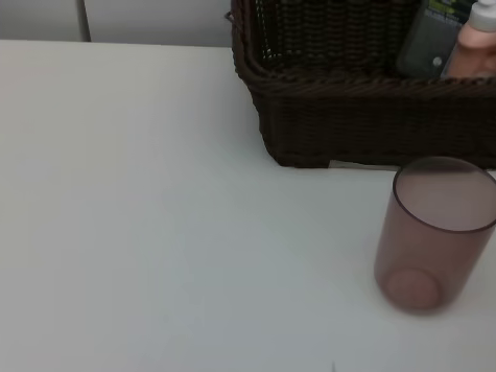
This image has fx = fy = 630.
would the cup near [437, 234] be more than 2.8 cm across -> yes
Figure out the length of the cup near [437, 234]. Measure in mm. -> 107
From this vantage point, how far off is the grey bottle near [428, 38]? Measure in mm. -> 559
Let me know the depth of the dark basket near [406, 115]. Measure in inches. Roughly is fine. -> 19
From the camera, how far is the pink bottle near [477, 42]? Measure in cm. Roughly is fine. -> 49
